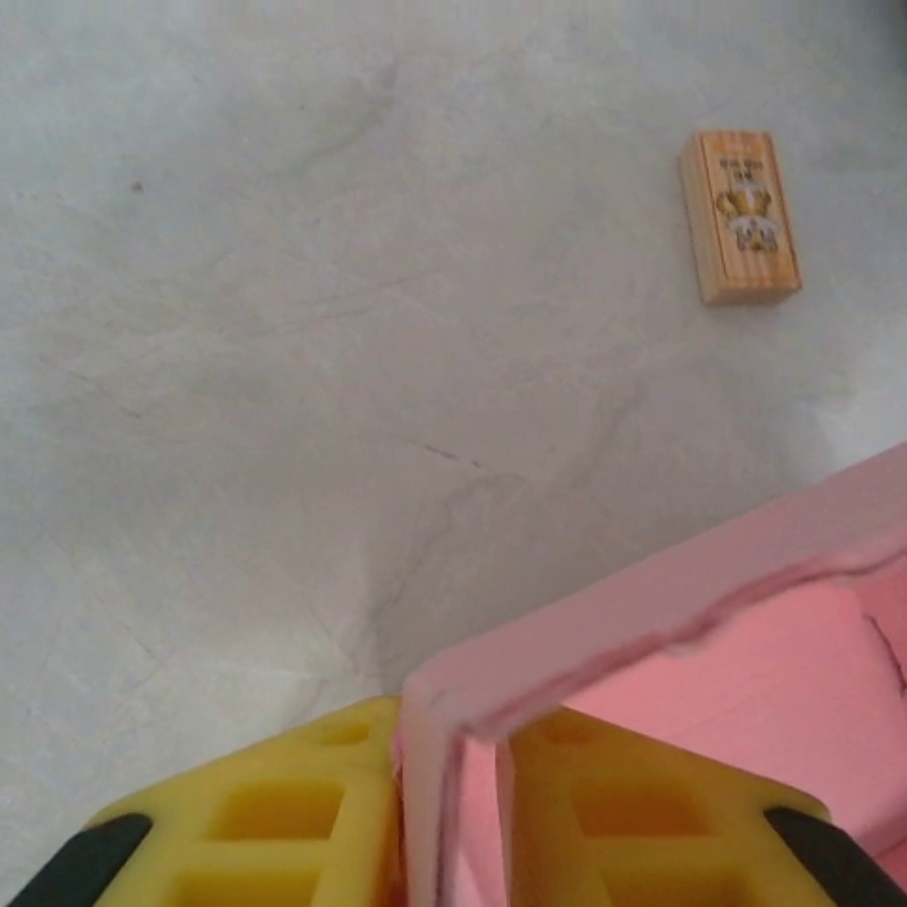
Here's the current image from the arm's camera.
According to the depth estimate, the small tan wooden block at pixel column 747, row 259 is 0.244m from the camera.
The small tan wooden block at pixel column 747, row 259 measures 0.032m across.
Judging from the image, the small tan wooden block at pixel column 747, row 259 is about 0.062m long.
